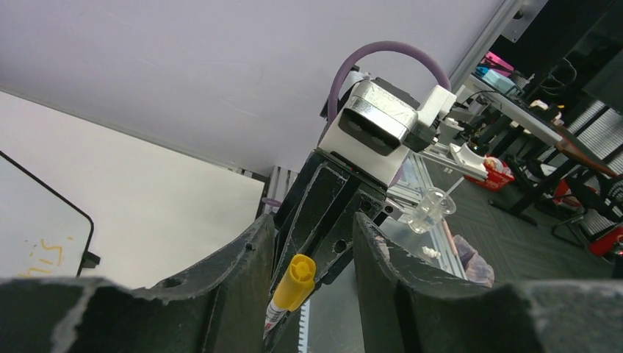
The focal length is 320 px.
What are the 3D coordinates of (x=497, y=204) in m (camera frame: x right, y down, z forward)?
(1.853, 0.272, 3.231)

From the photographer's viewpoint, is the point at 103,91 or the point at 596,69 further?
the point at 596,69

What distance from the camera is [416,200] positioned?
105.5cm

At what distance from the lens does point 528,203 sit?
319.2 cm

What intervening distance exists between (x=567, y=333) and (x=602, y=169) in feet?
12.106

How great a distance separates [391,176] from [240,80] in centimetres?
60.9

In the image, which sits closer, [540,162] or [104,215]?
[104,215]

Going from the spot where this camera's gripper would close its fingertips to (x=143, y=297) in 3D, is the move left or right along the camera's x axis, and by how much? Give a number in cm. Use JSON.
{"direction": "left", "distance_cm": 2.0}

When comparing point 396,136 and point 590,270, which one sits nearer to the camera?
point 396,136

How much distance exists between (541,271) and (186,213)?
303.6 centimetres

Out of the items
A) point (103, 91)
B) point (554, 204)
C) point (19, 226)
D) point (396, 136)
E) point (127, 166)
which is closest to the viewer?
point (396, 136)

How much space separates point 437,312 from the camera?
0.149 feet

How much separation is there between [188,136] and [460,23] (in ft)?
2.295

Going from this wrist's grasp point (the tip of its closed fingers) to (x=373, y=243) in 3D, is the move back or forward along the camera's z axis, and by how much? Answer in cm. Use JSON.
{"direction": "back", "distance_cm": 5.0}

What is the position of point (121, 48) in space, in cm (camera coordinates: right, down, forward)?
(-43.7, -28.8, 70.4)

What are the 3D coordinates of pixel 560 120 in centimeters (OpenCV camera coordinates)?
(287.0, -66.4, 369.4)

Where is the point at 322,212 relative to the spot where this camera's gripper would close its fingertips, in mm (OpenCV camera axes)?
(6, 5, 67)

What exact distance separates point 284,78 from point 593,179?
160.69 inches

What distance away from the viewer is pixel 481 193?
10.752 ft

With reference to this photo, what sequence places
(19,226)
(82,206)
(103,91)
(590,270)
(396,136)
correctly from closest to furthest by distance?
(396,136) → (19,226) → (82,206) → (103,91) → (590,270)

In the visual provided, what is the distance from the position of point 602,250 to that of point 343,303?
399.0 centimetres

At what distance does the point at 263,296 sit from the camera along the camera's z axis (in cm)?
11.2

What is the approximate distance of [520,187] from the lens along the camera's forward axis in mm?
3699

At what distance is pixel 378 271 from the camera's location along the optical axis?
8.2cm

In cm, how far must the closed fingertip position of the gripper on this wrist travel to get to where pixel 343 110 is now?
7.7

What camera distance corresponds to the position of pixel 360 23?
2.165ft

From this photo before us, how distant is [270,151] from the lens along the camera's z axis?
0.865 metres
